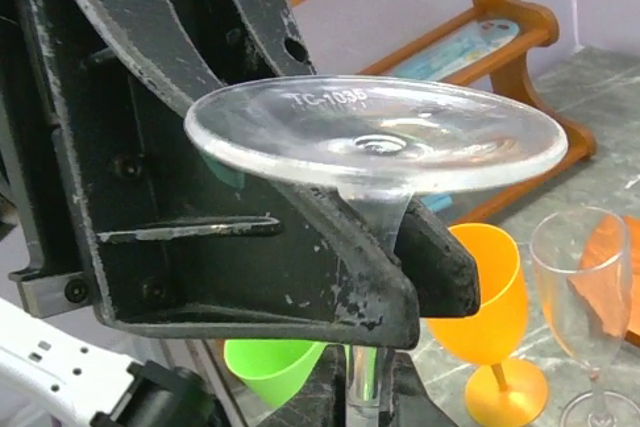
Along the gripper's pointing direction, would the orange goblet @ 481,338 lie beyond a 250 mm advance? no
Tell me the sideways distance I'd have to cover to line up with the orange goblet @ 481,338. 63 mm right
